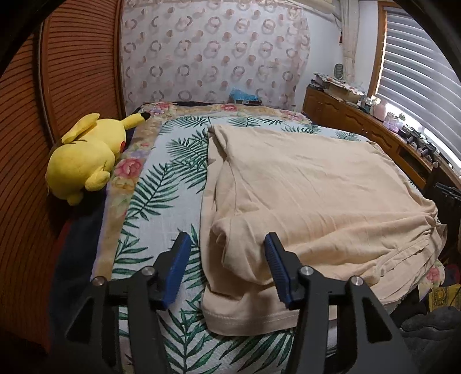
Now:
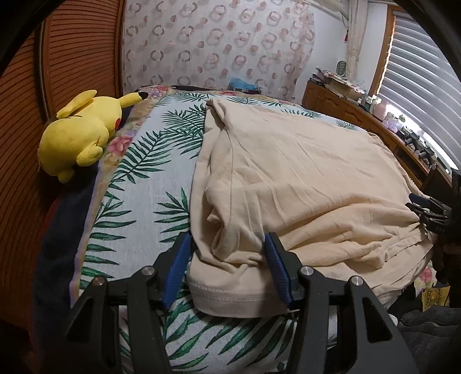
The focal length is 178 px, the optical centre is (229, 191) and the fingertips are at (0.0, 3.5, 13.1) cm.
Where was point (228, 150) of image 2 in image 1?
[231, 185]
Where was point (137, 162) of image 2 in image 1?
[147, 198]
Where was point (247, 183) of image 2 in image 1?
[249, 218]
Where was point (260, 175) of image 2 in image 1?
[260, 208]
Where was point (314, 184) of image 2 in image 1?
[311, 208]
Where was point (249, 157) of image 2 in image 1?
[251, 189]
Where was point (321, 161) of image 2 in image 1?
[319, 183]
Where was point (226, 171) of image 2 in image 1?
[230, 208]
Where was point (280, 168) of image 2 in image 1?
[279, 197]
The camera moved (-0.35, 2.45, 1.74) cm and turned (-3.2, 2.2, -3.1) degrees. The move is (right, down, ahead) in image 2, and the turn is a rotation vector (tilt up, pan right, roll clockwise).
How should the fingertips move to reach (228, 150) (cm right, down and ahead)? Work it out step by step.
Same point in image 1: (231, 185)
Lens distortion: small
Corrected for the turn = (231, 185) rotated by (3.2, -2.2, 3.1) degrees = (225, 175)
Disparity in y = 175 - 150 = 25 px
Pixels from centre = 175 - 191 = -16 px
Depth = (focal length * move down - pixels from centre * move ahead) / disparity = (178 * 2.45 - (-16) * 1.74) / 25 = (436.1 - (-27.84)) / 25 = 463.94 / 25 = 18.6 cm
Right of the camera = (x - centre x) * depth / focal length = (228 - 229) * 18.6 / 178 = -0.1 cm
Down from the camera = (y - centre y) * depth / focal length = (150 - 191) * 18.6 / 178 = -4.3 cm
Offset = (right, down, depth) - fingertips = (-0.1, -4.3, 18.6) - (0.0, 3.5, 13.1) = (-0.1, -7.8, 5.5) cm
If I closed now, would that point be between the fingertips? no
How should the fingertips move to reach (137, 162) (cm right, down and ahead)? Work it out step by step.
Same point in image 1: (147, 198)
Lens distortion: too large to triangulate
Estimated depth ≈ 17.4 cm
Right of the camera ≈ -10.0 cm
Down from the camera ≈ -3.2 cm
Offset = (right, down, depth) - fingertips = (-10.0, -3.2, 17.4) - (0.0, 3.5, 13.1) = (-10.0, -6.7, 4.3) cm
If I closed now, would that point be between the fingertips? no
